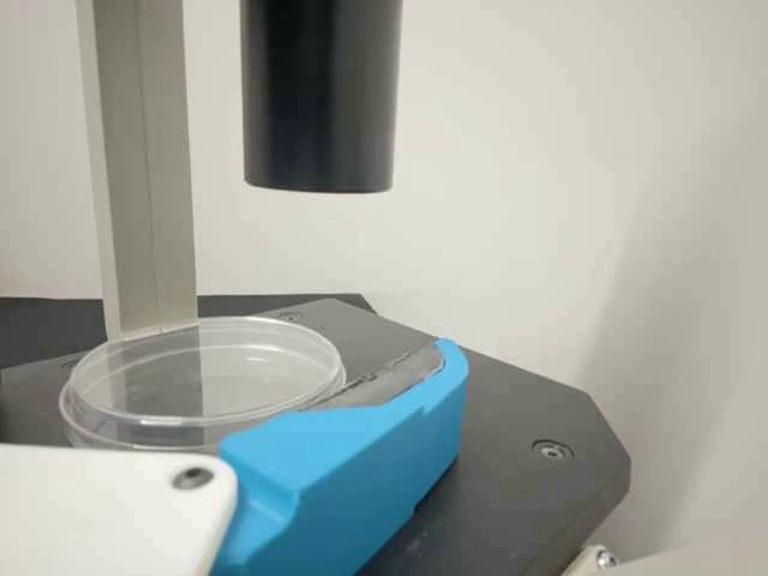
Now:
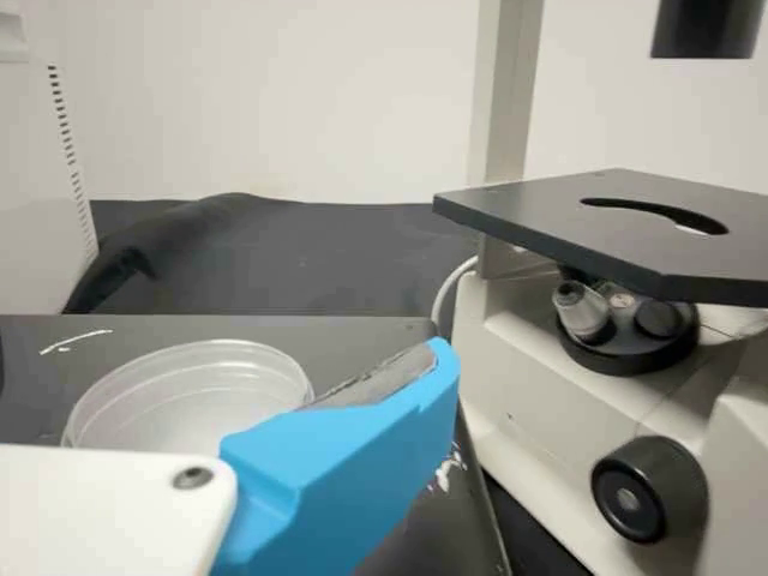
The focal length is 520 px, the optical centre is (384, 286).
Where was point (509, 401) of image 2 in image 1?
out of view
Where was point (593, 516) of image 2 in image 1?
out of view
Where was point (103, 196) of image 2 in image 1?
out of view
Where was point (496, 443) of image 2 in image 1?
out of view
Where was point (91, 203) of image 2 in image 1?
out of view
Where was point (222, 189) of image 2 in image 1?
out of view
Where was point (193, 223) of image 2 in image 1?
out of view
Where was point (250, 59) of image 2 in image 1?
out of view
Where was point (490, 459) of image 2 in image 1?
out of view
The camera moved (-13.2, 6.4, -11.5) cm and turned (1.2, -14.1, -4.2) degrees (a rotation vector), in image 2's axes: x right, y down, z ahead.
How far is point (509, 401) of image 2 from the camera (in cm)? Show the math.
In image 1: out of view, so can't triangulate
Depth ≈ 34.6 cm
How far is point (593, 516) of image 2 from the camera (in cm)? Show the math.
In image 1: out of view, so can't triangulate
Depth ≈ 29.4 cm
